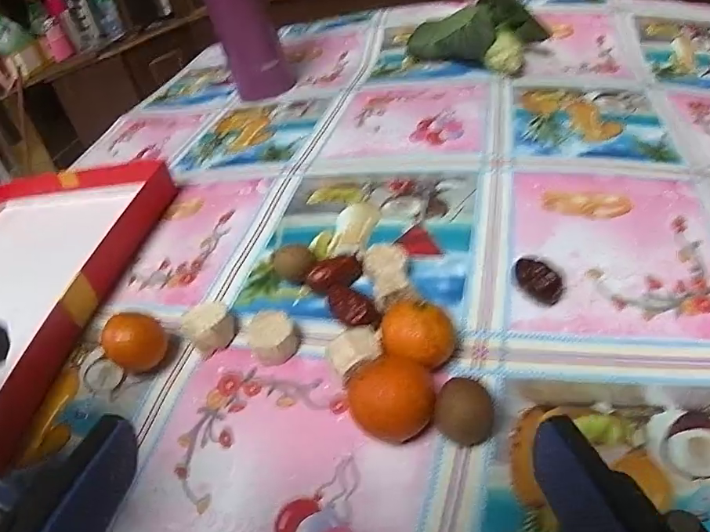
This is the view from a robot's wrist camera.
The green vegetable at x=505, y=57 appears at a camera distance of 37 cm.
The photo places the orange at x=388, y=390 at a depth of 16 cm.
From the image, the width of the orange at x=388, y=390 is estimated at 3 cm.
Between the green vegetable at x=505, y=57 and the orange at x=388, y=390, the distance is 34 cm.
